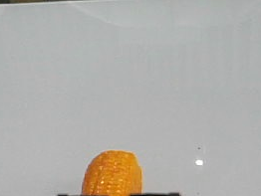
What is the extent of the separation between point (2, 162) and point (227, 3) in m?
0.516

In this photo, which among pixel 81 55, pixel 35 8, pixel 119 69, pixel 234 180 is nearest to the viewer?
pixel 234 180

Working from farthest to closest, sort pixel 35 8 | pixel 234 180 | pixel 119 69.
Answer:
1. pixel 35 8
2. pixel 119 69
3. pixel 234 180

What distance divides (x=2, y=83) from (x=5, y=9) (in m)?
0.319

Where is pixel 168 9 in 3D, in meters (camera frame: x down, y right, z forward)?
(-0.148, 0.064, 0.821)

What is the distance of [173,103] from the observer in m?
0.534

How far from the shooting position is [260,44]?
662 mm

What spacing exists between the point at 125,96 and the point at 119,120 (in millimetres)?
52

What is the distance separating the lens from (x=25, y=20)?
82.5 cm

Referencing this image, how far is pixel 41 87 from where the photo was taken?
1.939ft

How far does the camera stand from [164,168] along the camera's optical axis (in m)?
0.430

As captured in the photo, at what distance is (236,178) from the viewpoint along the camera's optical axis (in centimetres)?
41.3

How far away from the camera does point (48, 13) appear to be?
2.787 feet

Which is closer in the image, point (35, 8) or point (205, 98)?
point (205, 98)

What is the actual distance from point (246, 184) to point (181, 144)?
78 millimetres

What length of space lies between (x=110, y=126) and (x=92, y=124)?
0.059 ft

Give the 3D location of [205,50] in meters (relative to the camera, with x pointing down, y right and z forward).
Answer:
(-0.064, 0.100, 0.656)

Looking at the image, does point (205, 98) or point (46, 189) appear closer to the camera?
point (46, 189)

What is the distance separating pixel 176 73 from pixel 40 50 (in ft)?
0.699

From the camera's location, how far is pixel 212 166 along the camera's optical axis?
0.429 m

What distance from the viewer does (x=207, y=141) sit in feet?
1.520

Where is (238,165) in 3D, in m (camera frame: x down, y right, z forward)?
(0.058, 0.093, 0.428)

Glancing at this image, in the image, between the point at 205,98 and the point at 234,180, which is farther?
the point at 205,98
